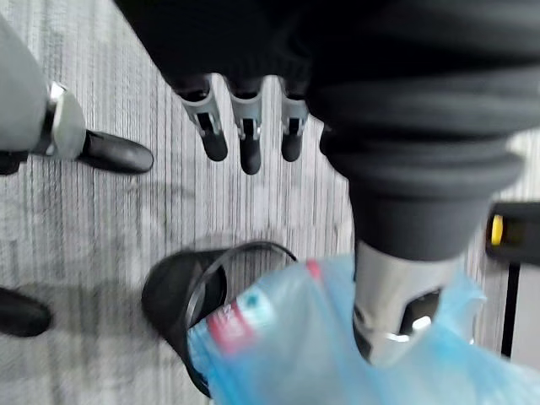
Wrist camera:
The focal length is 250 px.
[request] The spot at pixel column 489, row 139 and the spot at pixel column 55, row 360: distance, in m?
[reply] ~0.681 m
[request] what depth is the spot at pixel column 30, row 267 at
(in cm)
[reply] The depth is 43.7 cm.
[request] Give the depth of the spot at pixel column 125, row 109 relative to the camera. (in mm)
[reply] Somewhere near 495 mm.
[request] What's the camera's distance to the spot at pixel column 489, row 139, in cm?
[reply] The depth is 4.6 cm.
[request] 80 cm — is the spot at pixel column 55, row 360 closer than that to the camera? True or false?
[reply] true
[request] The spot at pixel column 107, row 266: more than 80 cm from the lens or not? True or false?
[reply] false
